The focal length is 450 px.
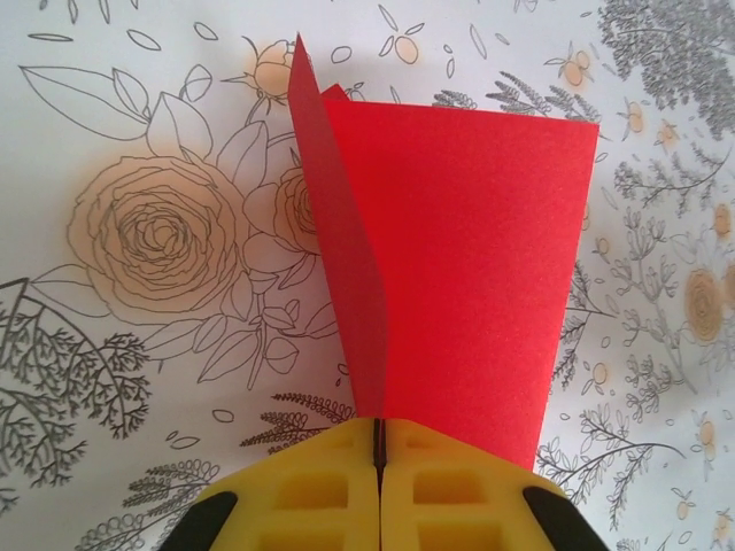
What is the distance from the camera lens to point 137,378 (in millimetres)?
102

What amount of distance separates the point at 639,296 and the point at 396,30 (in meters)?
0.158

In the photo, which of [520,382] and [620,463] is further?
[620,463]

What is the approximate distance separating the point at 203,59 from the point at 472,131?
0.235 ft

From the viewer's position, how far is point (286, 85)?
0.126 m

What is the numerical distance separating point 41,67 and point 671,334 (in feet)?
0.858

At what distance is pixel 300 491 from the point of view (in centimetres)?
7.1

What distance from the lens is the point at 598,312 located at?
0.190 m

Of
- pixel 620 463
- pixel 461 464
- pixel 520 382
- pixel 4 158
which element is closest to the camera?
pixel 461 464

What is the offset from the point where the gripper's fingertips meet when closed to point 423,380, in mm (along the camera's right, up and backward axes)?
(11, 8, -20)

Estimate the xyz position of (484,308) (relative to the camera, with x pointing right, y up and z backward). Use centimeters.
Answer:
(2.8, -0.8, -11.2)

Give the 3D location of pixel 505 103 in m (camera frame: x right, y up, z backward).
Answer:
(0.051, 0.066, -0.171)

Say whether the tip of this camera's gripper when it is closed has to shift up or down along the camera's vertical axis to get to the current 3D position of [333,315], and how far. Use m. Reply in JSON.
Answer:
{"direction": "up", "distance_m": 0.023}

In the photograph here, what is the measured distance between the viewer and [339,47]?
13.6cm

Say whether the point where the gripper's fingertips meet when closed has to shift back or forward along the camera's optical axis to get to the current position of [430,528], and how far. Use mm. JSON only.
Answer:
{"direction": "back", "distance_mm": 37}

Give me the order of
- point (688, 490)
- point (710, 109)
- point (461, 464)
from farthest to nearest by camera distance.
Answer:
point (710, 109)
point (688, 490)
point (461, 464)

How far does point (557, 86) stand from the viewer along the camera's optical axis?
0.614 ft

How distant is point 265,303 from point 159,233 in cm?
3.1

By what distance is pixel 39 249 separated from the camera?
9.5cm

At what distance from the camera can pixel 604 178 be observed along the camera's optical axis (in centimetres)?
19.9

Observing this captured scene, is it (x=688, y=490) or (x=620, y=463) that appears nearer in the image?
(x=620, y=463)

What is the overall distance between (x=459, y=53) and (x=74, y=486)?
171mm

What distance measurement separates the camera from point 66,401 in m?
0.095

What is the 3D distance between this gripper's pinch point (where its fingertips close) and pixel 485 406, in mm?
35

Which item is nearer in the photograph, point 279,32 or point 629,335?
point 279,32

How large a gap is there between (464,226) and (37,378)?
0.329 feet

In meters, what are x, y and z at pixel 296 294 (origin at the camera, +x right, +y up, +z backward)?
(-0.020, -0.005, -0.123)
